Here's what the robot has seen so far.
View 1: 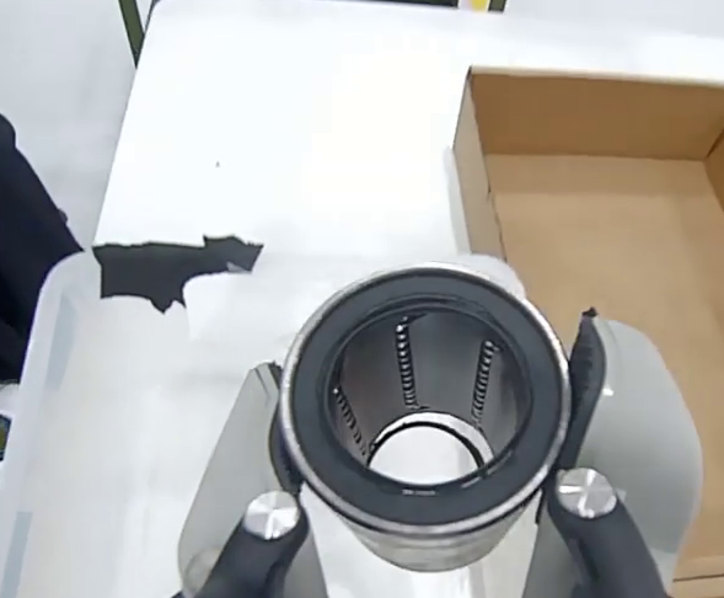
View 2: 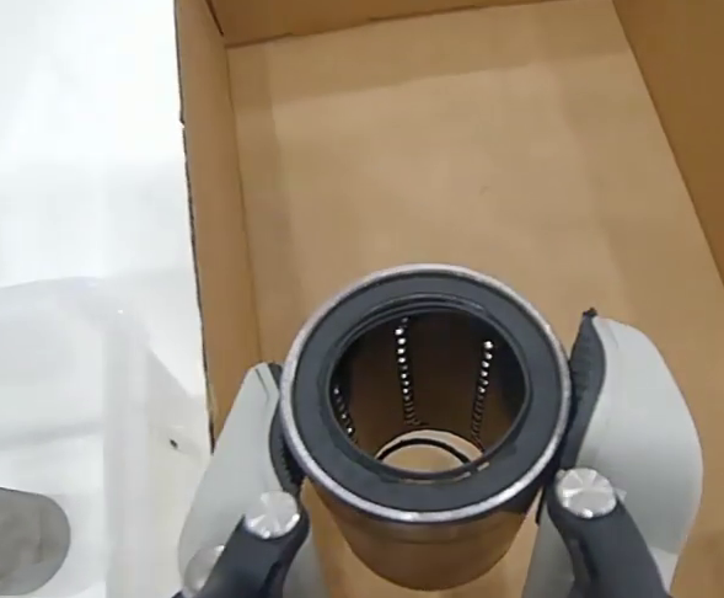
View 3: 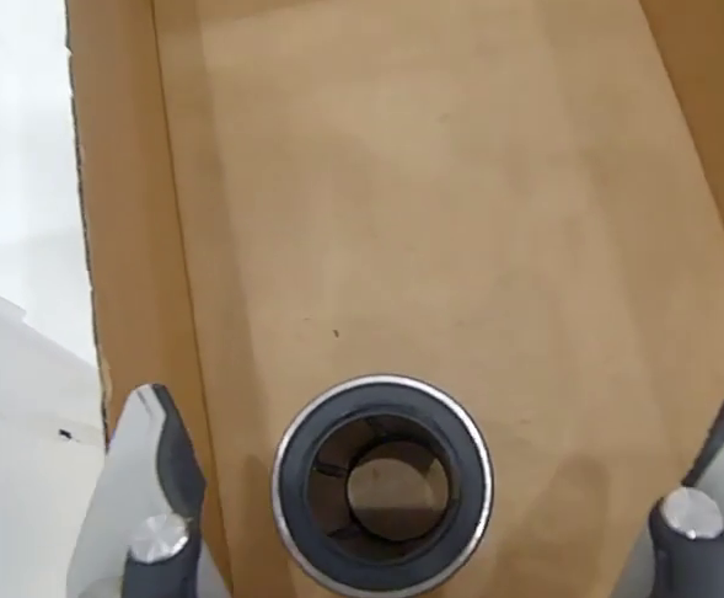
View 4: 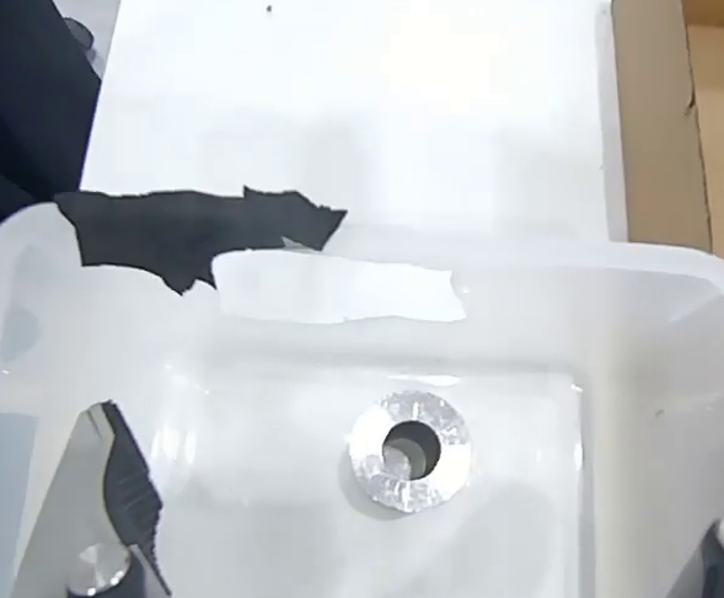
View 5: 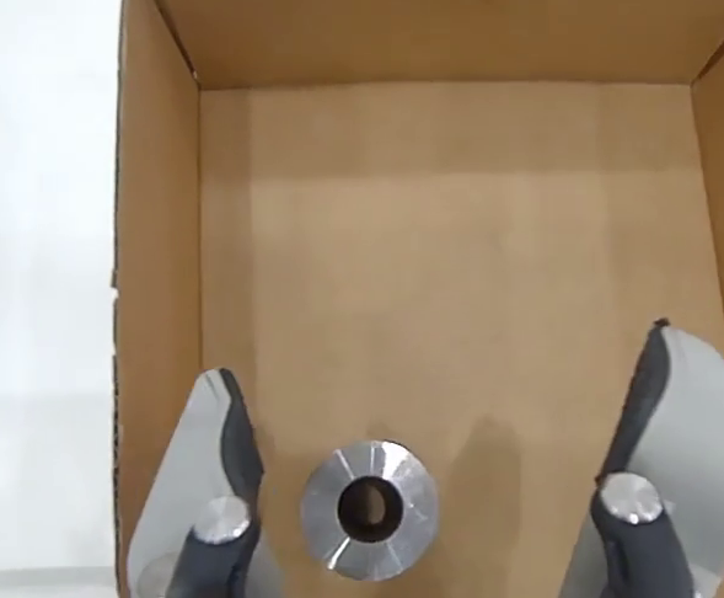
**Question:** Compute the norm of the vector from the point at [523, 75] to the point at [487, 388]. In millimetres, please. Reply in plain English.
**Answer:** The point at [523, 75] and the point at [487, 388] are 126 mm apart.

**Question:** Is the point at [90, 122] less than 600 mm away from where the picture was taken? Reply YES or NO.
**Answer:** YES.

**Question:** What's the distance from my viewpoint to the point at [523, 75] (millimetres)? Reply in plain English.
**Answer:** From the lens, the point at [523, 75] is about 237 mm away.

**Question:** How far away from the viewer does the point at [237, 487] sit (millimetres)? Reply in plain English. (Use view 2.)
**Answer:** The z-distance from the camera to the point at [237, 487] is 98 mm.

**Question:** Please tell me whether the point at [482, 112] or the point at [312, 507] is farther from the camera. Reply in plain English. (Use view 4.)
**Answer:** From the camera's viewpoint, the farther of the point at [482, 112] and the point at [312, 507] is the point at [482, 112].

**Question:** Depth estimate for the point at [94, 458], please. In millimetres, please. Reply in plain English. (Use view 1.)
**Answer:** The distance from the camera to the point at [94, 458] comes out to 308 mm.

